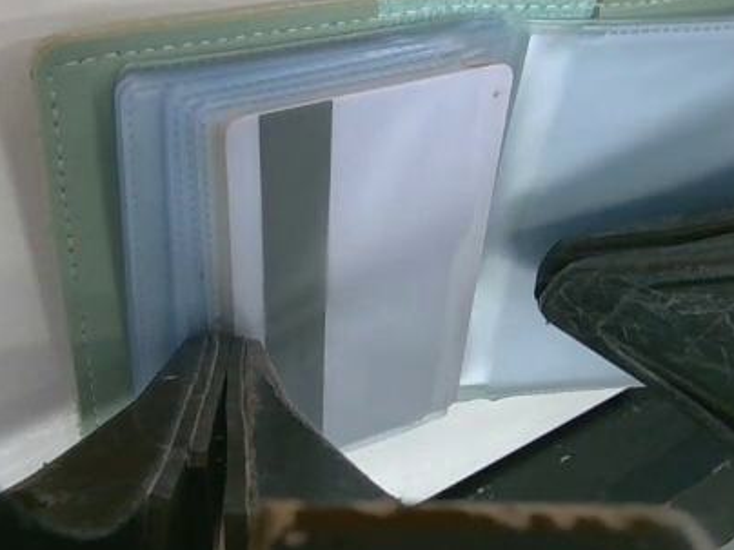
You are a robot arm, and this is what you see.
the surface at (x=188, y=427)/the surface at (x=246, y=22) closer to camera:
The surface at (x=188, y=427)
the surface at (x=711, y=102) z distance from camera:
176 mm
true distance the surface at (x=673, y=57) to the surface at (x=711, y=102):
16 mm
